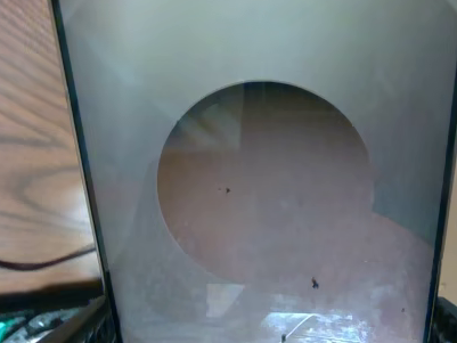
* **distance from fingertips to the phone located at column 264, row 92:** 0.057 m
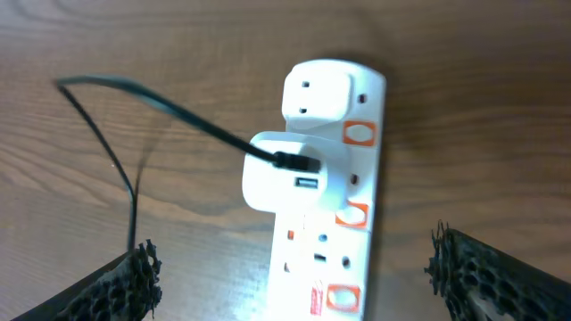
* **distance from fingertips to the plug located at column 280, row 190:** 0.086 m
